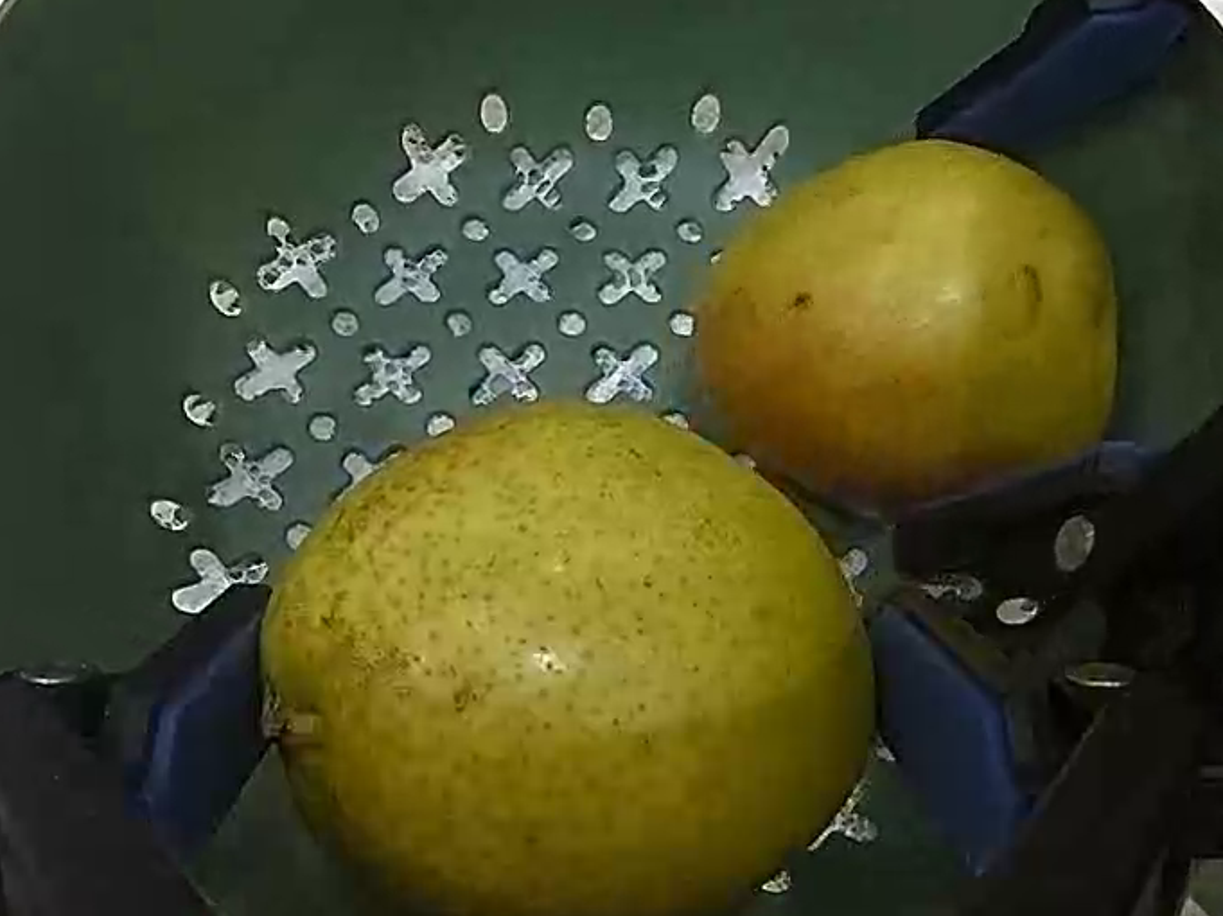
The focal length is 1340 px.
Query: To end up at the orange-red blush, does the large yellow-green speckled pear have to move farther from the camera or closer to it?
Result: Farther.
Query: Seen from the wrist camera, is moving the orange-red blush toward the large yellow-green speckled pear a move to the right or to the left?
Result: Left.
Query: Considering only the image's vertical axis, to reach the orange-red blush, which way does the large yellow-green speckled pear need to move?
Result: Up.
